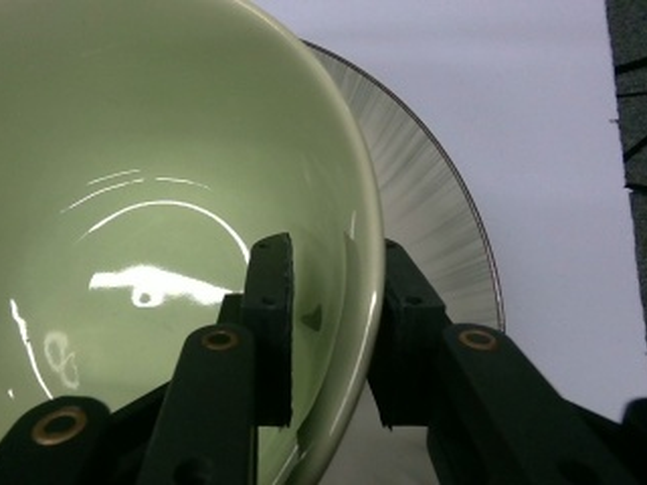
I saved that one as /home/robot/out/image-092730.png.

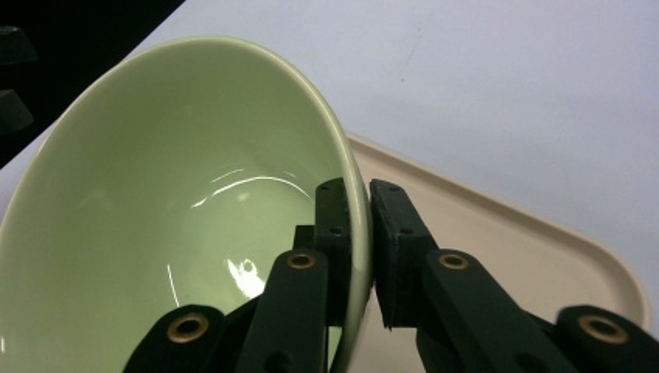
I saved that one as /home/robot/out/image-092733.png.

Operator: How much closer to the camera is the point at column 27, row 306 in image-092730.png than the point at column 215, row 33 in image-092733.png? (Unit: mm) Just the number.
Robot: 303
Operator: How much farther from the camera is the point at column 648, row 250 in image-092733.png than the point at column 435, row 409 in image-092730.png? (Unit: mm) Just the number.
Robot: 106
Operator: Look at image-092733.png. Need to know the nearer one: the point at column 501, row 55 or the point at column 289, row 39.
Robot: point at column 501, row 55
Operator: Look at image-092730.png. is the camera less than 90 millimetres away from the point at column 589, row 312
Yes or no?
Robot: No.
